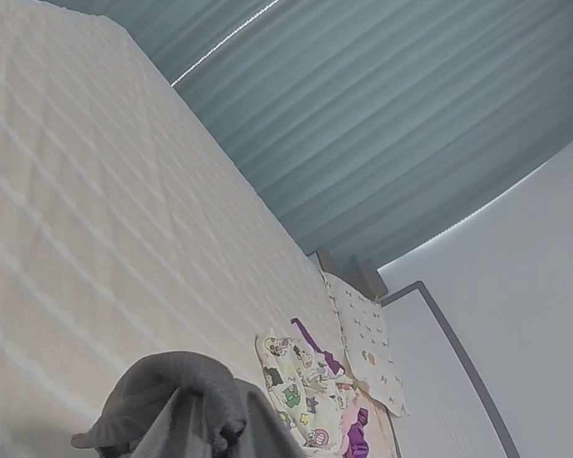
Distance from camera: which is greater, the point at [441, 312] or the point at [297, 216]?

the point at [297, 216]

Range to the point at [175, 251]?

0.60 metres

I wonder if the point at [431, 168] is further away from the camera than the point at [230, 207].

yes

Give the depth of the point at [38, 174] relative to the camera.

0.36 metres

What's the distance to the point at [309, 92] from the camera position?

1.63 metres

